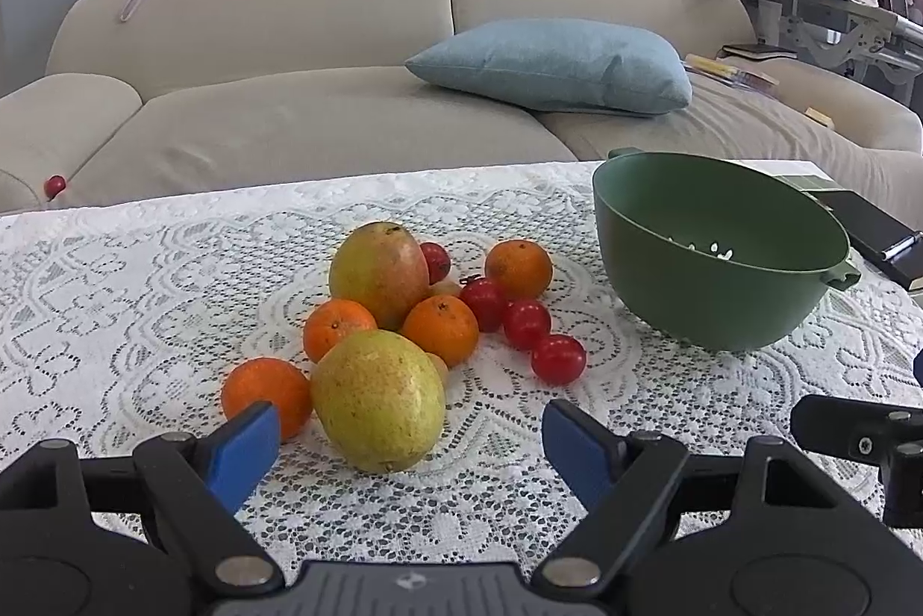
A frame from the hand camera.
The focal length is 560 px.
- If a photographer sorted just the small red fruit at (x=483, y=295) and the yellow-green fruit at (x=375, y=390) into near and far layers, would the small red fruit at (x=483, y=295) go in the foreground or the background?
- The background
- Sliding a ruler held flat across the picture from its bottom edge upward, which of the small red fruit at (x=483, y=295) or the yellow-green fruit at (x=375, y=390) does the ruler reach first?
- The yellow-green fruit
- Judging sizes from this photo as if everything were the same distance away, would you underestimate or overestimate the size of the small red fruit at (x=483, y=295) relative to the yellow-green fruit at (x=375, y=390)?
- Underestimate
